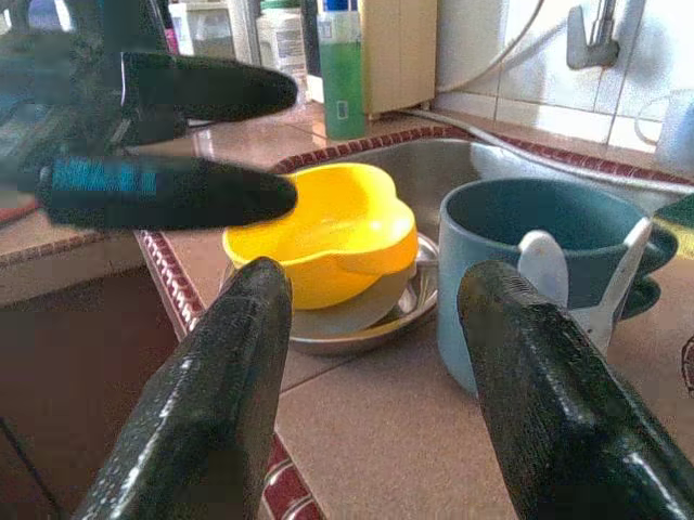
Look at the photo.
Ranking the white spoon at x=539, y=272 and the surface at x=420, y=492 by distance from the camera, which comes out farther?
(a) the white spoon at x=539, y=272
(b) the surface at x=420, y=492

b

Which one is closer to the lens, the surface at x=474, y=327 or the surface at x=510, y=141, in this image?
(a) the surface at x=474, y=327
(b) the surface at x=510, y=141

a

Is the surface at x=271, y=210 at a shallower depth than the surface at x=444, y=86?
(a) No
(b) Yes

b

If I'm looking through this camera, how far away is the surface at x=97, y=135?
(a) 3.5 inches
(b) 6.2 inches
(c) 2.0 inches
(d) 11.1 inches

b

